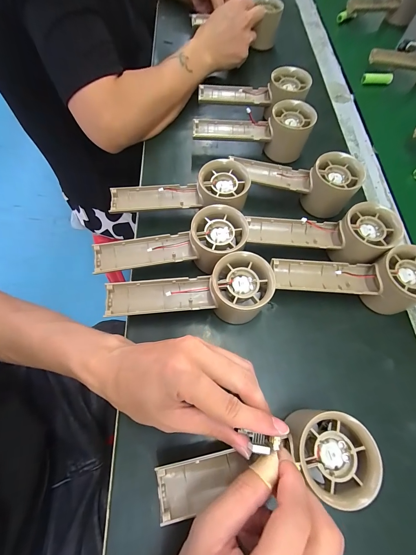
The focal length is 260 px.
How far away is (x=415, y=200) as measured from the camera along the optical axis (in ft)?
1.327

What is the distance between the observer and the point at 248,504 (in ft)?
0.507

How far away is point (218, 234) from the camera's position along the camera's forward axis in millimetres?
264

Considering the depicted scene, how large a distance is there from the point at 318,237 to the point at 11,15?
46.6 cm

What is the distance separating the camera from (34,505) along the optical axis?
29.4 centimetres

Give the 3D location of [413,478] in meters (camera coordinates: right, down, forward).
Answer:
(0.175, 0.171, 0.220)

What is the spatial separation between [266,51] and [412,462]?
644mm

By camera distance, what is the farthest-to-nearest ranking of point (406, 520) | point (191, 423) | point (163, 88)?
point (163, 88) > point (406, 520) > point (191, 423)

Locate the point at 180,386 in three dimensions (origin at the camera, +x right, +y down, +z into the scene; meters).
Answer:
(-0.018, 0.070, 0.166)

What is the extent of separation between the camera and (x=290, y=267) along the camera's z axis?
27.3cm

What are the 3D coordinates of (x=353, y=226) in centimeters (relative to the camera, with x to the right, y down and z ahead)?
(15.3, -5.3, 27.2)

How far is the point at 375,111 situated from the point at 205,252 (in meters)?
0.546

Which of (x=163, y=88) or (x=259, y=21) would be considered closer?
(x=163, y=88)

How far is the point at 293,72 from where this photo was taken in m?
0.367

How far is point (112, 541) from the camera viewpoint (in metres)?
0.199

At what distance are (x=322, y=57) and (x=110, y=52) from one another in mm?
404

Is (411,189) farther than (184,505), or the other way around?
(411,189)

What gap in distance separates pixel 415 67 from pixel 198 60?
39.1 cm

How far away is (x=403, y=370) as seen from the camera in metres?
0.258

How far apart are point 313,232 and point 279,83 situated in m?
0.242

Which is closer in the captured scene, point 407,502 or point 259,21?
point 407,502

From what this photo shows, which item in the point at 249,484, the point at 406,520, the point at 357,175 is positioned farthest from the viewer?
the point at 357,175

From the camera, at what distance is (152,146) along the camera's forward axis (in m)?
0.382
